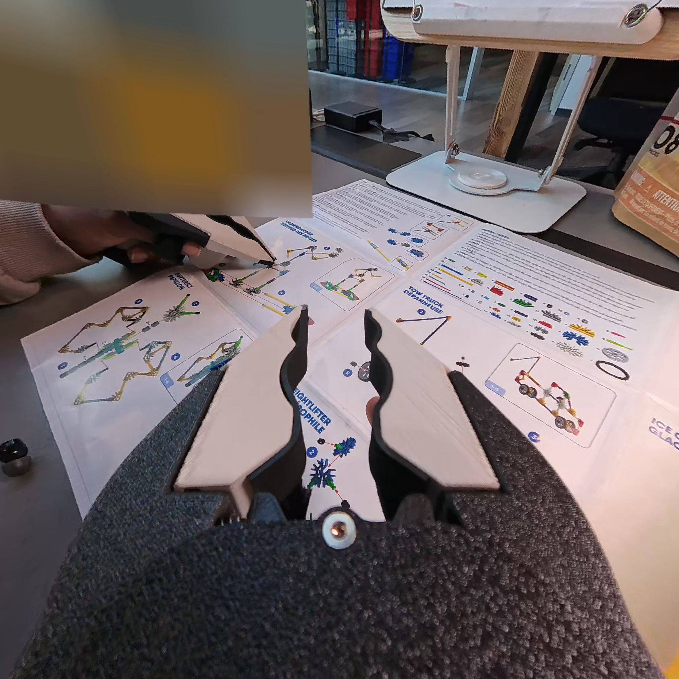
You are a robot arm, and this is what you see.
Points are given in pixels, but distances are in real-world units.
The distance separating pixel [588, 245] and pixel [14, 344] is roughly 55 centimetres.
Measured from the camera, pixel [653, 9] is 21 centimetres away.
In camera coordinates, pixel [486, 307] has a depth of 25 centimetres.
From the viewpoint of this photo, pixel [362, 53] is 406 centimetres away.
The range from the camera to pixel [659, 5] is 21 centimetres.
